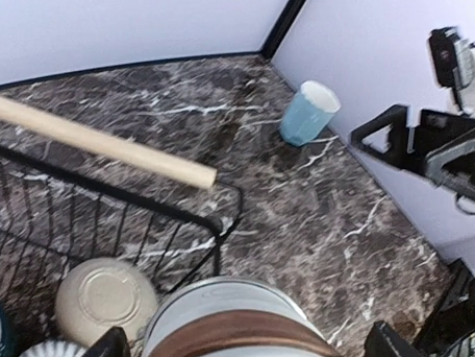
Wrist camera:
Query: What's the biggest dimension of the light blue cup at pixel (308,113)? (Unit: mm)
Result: 133 mm
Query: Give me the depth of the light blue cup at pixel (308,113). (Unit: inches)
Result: 25.0 in
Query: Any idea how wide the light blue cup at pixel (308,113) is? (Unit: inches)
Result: 3.1 in
